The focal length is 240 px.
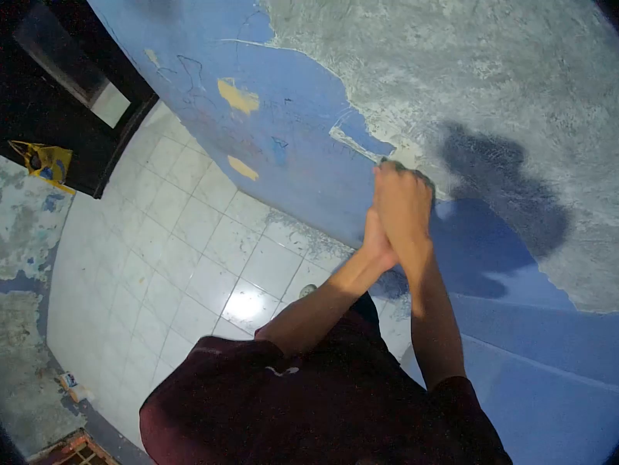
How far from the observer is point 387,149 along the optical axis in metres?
0.351

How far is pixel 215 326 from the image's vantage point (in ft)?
4.436

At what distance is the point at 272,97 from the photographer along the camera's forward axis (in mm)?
358

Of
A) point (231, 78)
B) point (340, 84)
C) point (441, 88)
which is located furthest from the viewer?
point (231, 78)

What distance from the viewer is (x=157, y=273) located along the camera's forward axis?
1.408 m

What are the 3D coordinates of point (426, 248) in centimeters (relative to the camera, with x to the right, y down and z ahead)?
(15.5, 2.1, 29.0)

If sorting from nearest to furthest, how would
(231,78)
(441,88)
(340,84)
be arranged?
1. (441,88)
2. (340,84)
3. (231,78)

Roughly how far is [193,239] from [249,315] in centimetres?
62.2

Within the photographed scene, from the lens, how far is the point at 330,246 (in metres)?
1.443

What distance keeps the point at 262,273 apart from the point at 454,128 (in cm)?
135.3

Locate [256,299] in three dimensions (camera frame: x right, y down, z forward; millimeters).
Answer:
(-326, 413, 1402)

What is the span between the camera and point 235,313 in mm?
1380

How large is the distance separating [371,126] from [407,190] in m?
0.111

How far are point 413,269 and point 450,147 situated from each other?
0.172 metres

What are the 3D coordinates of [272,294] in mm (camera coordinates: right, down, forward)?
(-227, 377, 1413)

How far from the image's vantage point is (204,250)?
4.760 ft

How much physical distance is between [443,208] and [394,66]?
29.7 cm

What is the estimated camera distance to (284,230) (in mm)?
1456

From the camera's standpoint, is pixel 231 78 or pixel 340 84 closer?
pixel 340 84

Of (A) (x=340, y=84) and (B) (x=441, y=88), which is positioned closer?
(B) (x=441, y=88)

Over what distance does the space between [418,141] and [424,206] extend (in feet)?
0.300

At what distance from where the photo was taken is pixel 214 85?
38.3cm
